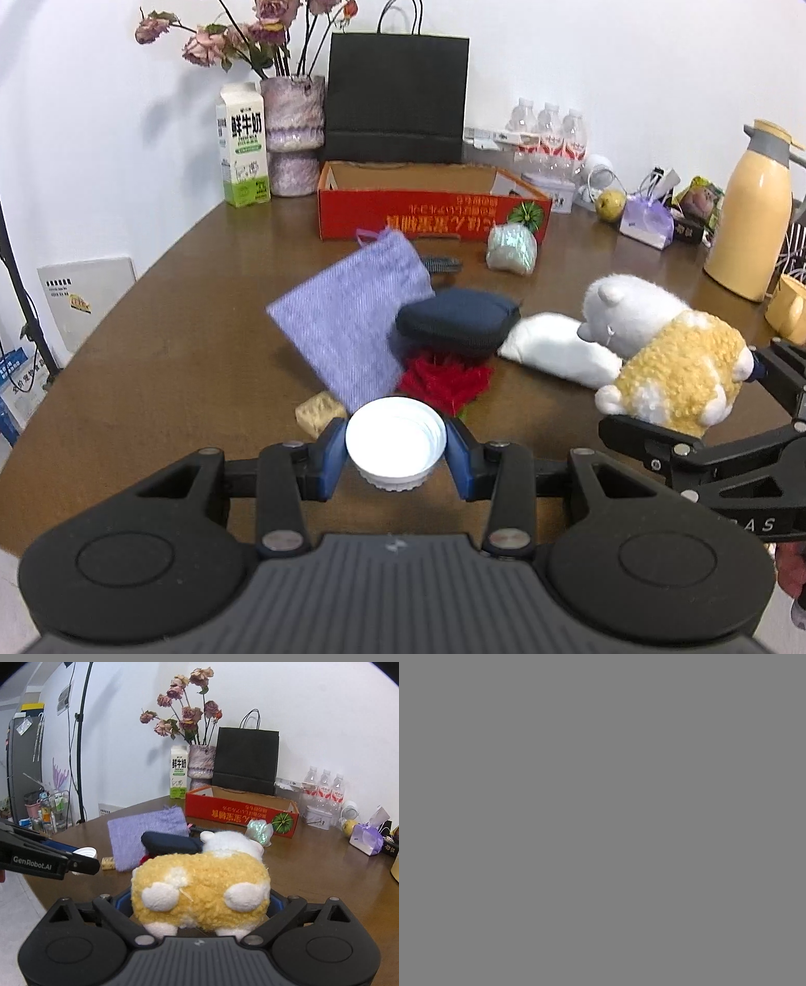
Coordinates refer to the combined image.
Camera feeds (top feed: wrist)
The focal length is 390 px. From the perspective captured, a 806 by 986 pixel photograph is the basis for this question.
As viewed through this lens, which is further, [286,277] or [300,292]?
[286,277]

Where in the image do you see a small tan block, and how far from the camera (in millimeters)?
(318, 411), 236 millimeters

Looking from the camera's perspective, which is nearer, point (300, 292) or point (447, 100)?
point (300, 292)

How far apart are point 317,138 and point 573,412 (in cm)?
63.4

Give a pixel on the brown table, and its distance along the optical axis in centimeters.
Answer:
(164, 359), 28.3 centimeters

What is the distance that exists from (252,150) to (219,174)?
210mm

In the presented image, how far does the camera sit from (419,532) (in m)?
0.18

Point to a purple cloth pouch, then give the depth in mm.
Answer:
(353,319), 263 mm

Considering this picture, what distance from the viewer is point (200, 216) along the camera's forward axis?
80.5 cm

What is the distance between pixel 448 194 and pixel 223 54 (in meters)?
0.46

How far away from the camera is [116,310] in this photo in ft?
1.13

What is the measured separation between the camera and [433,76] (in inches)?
23.08

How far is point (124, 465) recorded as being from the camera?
191mm

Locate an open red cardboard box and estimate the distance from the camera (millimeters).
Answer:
(431,215), 500 millimeters

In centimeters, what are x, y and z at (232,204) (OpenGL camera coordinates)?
(-32.3, 23.4, -65.7)

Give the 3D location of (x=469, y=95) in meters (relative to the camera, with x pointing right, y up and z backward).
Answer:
(0.143, 0.492, -0.706)

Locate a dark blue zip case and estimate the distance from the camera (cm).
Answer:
(459, 315), 24.4 cm

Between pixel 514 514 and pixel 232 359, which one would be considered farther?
pixel 232 359

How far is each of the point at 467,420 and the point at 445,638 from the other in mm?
217

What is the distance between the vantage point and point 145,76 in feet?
1.95

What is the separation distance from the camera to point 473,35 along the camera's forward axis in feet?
2.06

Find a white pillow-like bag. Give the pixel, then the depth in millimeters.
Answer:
[555,349], 280 millimeters

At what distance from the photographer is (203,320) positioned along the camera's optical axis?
13.18 inches
